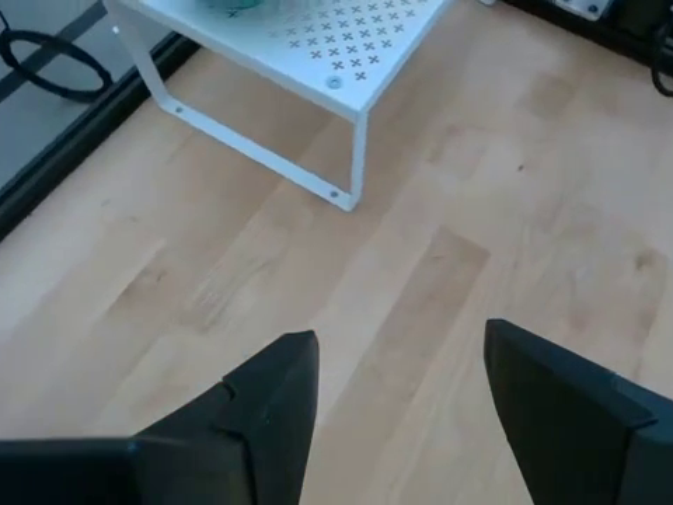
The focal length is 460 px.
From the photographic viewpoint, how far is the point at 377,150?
414 mm

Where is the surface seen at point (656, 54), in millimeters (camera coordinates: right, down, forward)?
(326, -202, 445)

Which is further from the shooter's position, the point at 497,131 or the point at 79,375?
the point at 497,131

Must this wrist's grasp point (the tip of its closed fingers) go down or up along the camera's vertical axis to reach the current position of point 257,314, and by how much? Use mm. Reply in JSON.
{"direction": "down", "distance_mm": 28}

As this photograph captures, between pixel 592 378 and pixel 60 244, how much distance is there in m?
0.404

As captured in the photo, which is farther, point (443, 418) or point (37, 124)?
point (37, 124)

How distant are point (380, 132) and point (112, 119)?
9.47 inches

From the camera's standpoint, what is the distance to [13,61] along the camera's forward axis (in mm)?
1330

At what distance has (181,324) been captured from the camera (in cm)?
35.2

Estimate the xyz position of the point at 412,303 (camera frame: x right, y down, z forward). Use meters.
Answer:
(0.061, 0.041, 0.359)

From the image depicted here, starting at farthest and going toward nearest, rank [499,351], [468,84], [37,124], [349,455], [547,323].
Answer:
[37,124], [468,84], [547,323], [349,455], [499,351]

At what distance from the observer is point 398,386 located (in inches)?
13.13

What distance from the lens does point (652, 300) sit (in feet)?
1.179

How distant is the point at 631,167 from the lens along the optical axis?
1.344 feet

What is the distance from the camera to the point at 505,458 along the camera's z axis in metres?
0.314

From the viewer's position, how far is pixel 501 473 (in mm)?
310

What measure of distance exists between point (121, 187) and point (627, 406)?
16.19 inches

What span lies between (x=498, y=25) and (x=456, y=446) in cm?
42.2

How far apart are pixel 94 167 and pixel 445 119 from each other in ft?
1.049

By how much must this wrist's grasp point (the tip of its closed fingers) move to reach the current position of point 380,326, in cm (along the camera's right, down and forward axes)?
(2.0, 3.7, 24.3)

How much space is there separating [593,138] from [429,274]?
219 millimetres

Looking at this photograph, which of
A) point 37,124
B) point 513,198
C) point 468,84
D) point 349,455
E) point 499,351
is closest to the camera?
point 499,351

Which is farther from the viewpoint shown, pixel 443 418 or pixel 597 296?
pixel 597 296

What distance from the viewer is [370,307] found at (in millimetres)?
357

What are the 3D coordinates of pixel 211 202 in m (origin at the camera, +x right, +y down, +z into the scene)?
(-0.106, -0.042, 0.392)

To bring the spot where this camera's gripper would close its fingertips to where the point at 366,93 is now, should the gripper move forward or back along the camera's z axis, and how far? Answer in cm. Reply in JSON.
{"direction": "forward", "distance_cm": 15.9}

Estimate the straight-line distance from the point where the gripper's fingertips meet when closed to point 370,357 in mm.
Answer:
241
